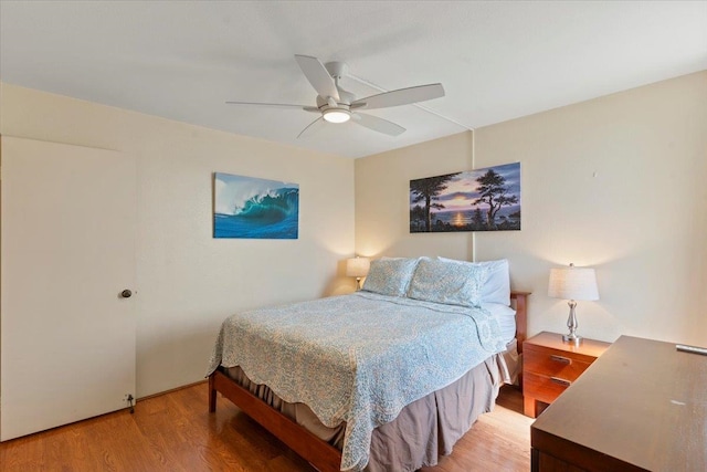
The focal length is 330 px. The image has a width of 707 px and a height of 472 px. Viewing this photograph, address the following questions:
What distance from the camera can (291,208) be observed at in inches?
154

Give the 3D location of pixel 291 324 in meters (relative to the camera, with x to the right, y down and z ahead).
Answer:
(-0.42, 0.59, 2.24)

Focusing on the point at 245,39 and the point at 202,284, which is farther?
the point at 202,284

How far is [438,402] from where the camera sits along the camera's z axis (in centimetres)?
196

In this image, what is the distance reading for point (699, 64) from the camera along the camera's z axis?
85.2 inches

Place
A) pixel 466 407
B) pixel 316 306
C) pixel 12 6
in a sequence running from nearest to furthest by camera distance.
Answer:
pixel 12 6 < pixel 466 407 < pixel 316 306

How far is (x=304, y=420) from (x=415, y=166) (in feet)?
9.70

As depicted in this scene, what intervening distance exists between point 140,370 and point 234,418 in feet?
3.27

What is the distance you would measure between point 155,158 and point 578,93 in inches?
140

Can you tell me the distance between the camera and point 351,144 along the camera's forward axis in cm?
390

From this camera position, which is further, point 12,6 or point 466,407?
point 466,407

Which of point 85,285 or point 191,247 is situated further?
point 191,247

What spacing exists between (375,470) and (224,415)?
1.53 m

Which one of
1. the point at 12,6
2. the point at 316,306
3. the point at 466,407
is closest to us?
the point at 12,6

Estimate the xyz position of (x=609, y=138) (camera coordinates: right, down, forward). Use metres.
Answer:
(1.99, -0.76, 2.60)

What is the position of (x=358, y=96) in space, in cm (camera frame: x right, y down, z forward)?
(4, -108, 259)

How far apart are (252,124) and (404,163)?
5.95ft

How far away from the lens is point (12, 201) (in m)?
2.25

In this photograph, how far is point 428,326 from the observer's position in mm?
2182

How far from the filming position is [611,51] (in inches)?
78.7

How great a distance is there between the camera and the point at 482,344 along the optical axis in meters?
2.41

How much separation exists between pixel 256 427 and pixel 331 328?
3.34 ft

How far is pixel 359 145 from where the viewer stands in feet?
13.0
